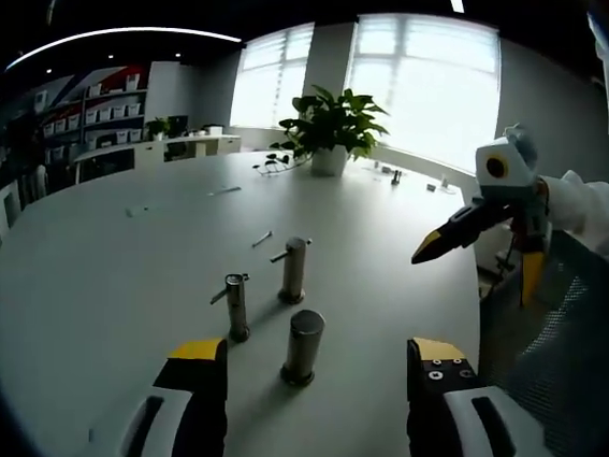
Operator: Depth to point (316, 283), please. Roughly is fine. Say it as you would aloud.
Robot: Ten inches
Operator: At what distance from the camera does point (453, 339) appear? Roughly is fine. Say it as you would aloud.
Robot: Seven inches
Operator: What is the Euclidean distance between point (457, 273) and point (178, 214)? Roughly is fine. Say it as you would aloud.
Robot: Twenty inches
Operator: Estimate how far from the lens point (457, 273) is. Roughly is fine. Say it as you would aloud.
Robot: Twelve inches
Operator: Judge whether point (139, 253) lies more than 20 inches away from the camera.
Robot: No
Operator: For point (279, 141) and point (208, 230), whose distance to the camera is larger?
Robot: Point (279, 141)
